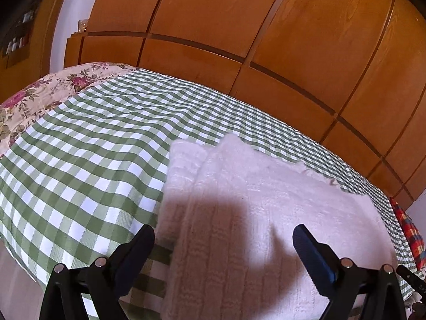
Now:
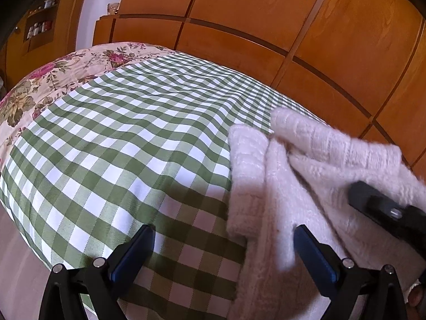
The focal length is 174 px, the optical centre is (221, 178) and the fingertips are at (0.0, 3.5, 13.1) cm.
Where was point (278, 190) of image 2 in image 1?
[200, 198]
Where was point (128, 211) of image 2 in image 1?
[80, 222]
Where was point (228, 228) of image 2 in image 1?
[156, 234]
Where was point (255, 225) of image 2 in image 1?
[177, 230]
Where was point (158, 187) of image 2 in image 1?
[103, 202]
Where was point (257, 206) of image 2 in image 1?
[180, 214]
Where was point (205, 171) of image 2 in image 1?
[140, 184]
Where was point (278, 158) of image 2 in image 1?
[209, 169]
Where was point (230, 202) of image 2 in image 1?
[159, 212]
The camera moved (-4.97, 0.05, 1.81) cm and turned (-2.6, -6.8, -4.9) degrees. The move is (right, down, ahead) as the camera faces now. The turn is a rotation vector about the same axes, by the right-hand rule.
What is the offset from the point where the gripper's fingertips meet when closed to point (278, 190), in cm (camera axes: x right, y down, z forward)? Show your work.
Match in image 1: (200, 198)
Lens distortion: small
Corrected for the turn = (200, 198) rotated by (2.6, 6.8, 4.9) degrees = (219, 189)
Parallax in x = 219 - 278 = -59 px
Pixels from centre = 219 - 221 = -2 px
Depth = (focal length · move right - pixels from centre · move ahead) / parallax = (174 · (-4.97) - (-2) · 1.81) / (-59) = (-864.78 - (-3.62)) / (-59) = -861.16 / (-59) = 14.6 cm
Right of the camera ≈ 5.0 cm
Down from the camera ≈ 1.0 cm
From the fingertips = (right, down, depth) - fingertips = (5.0, 1.0, 14.6) - (0.0, 3.5, 13.1) = (5.0, -2.5, 1.5) cm
Between the fingers? no
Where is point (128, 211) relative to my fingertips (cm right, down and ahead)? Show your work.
Match in image 1: (80, 222)
Lens distortion: too large to triangulate
Depth by eye ≈ 11.4 cm
Right of the camera ≈ -6.9 cm
Down from the camera ≈ 2.4 cm
From the fingertips = (right, down, depth) - fingertips = (-6.9, 2.4, 11.4) - (0.0, 3.5, 13.1) = (-6.9, -1.1, -1.7) cm
Between the fingers? no
